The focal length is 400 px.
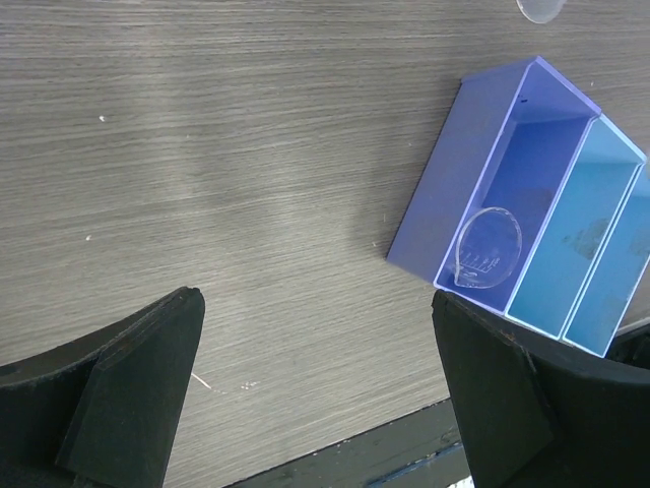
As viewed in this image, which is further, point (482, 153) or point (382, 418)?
point (382, 418)

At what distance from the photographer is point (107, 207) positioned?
0.25 meters

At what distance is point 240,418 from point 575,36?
45.1 cm

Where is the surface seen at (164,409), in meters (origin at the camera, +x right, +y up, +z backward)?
(-0.046, -0.046, -0.112)

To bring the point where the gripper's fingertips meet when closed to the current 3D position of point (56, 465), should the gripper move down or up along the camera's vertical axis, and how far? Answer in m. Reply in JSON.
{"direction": "down", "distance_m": 0.020}

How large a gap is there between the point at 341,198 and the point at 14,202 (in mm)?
208

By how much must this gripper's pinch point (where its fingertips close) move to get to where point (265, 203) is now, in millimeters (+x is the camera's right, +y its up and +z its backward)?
(-40, 48, -136)

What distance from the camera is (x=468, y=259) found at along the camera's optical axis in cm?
32.8

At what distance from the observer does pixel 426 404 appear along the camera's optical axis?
38.9 cm

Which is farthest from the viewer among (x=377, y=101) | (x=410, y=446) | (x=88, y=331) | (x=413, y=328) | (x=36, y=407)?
(x=410, y=446)

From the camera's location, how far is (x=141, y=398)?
97 mm

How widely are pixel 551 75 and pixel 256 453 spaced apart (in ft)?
1.18

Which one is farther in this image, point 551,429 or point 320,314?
point 320,314

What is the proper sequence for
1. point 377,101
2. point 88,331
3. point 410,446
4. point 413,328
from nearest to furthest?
point 88,331
point 377,101
point 413,328
point 410,446

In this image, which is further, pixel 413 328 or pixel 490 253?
pixel 413 328

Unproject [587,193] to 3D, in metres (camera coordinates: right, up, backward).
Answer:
(0.235, 0.047, -0.355)

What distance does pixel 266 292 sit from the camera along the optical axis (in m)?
0.30

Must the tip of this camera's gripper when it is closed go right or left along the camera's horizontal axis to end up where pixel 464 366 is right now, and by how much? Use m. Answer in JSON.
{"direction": "right", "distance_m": 0.044}

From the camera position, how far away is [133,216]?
253 millimetres

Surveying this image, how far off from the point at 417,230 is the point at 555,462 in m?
0.24

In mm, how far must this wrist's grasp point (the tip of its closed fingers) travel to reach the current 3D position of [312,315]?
174

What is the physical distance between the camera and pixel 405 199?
33.1cm

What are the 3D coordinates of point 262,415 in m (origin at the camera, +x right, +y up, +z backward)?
(-0.051, -0.136, -0.320)

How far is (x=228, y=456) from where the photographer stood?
0.32 meters

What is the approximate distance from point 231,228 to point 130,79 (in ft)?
0.36

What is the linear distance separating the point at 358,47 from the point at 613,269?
31.6cm

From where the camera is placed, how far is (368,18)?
0.943 ft
